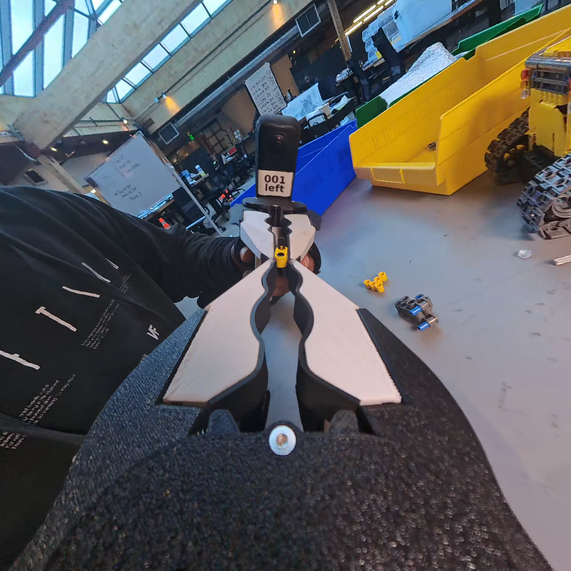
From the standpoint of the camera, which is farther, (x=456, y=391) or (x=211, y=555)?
(x=456, y=391)

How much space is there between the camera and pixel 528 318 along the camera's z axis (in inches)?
6.68

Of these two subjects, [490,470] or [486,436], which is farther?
[486,436]

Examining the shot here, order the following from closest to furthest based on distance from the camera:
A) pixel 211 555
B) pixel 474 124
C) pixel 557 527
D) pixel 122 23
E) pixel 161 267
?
pixel 211 555 < pixel 557 527 < pixel 474 124 < pixel 161 267 < pixel 122 23

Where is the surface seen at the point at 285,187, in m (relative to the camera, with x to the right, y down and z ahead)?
(0.000, -0.116, 0.282)

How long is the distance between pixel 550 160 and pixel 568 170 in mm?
56

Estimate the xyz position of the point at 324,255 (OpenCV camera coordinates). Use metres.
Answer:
(0.061, -0.048, 0.382)

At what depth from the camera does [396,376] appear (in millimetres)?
69

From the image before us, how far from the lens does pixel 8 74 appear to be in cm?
382.7

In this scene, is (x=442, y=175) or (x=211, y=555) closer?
(x=211, y=555)

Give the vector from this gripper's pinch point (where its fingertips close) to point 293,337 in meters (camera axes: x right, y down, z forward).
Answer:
(0.009, 0.075, 0.126)

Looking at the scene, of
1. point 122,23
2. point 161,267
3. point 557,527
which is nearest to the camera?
point 557,527

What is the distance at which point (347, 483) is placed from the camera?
0.149ft

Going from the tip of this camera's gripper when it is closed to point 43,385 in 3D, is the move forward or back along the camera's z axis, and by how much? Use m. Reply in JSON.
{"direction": "forward", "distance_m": 0.037}

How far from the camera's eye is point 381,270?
0.935 ft

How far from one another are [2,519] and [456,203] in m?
0.494

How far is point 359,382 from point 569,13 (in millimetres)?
586

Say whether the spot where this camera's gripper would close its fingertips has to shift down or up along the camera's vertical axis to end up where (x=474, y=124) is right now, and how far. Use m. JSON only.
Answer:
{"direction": "up", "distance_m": 0.172}

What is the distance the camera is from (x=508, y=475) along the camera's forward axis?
12.3 centimetres

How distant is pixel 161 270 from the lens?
0.410 m

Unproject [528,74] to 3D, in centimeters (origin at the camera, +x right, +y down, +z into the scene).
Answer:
(22.0, -19.1, 21.7)

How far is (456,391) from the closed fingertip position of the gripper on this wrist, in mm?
143

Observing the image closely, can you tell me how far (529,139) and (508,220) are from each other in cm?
8.6

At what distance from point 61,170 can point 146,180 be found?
12.303 ft

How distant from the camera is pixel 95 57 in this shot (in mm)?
3789

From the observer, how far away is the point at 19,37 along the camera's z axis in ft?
12.329

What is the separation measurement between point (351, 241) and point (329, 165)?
224mm
